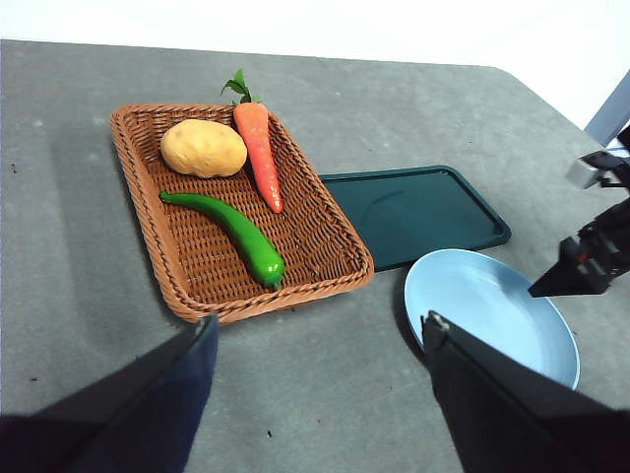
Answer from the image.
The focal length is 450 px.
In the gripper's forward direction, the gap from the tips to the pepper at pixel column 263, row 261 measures 27.8 cm.
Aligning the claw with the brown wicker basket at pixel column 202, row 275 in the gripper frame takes 11.4 cm left and 11.1 cm down.
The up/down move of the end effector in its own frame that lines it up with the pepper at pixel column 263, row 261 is 9.7 cm down.
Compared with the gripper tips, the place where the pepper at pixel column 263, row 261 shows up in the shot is higher.
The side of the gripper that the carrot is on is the left.
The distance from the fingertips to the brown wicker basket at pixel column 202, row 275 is 32.0 cm.
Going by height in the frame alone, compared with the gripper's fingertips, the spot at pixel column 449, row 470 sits lower.
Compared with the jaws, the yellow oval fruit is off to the left.
